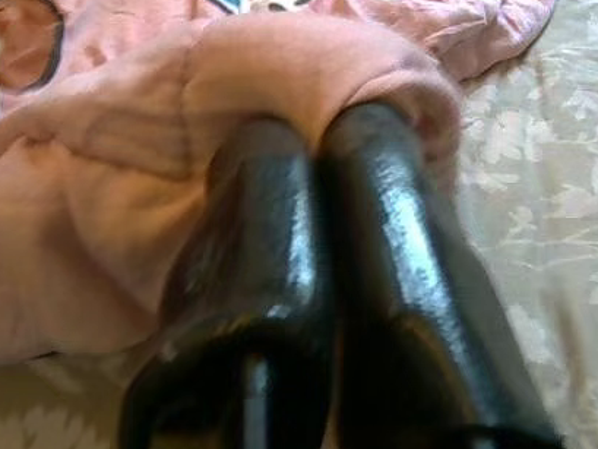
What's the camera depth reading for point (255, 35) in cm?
9.7 cm
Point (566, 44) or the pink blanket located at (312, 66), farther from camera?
Point (566, 44)
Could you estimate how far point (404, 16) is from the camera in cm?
51.2 cm
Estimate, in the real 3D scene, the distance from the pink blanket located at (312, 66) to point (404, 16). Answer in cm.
46.5 cm
